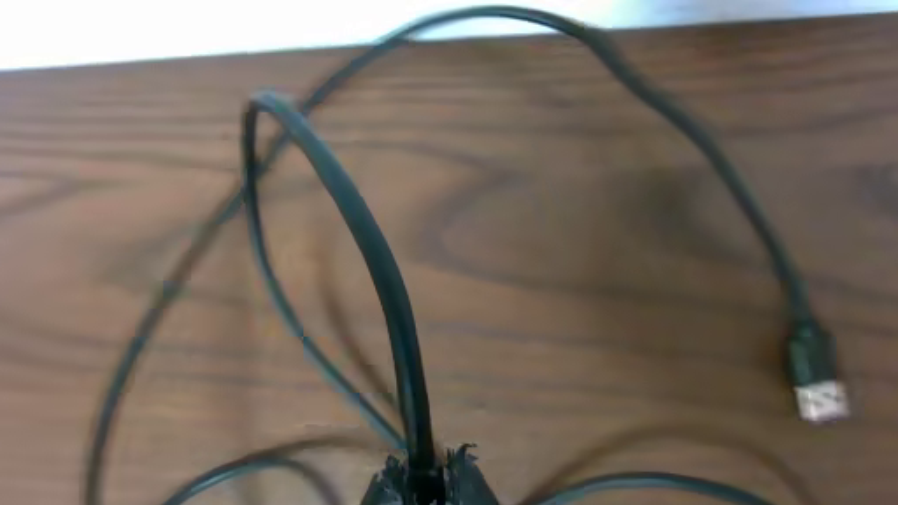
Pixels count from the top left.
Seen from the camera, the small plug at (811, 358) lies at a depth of 195 millimeters.
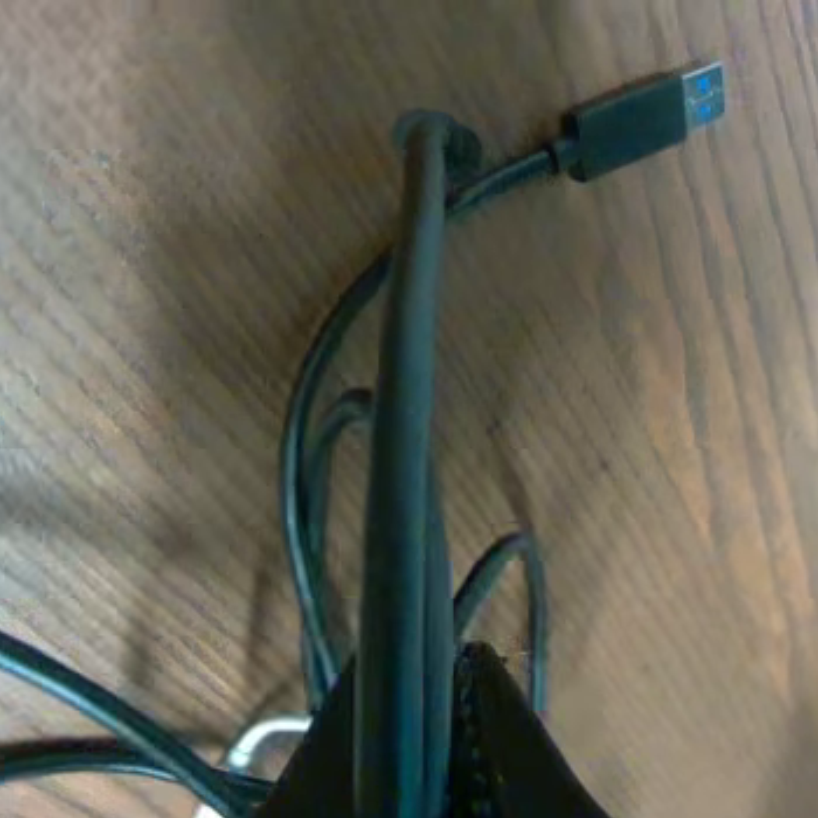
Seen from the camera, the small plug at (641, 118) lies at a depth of 166 millimeters.
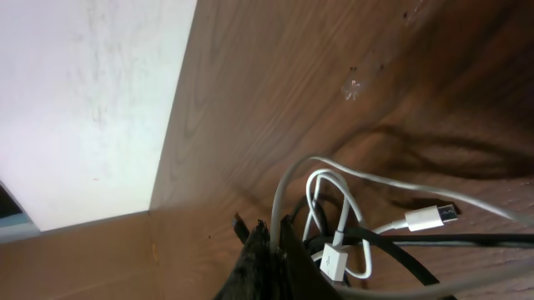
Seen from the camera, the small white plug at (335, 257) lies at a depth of 179 millimeters.
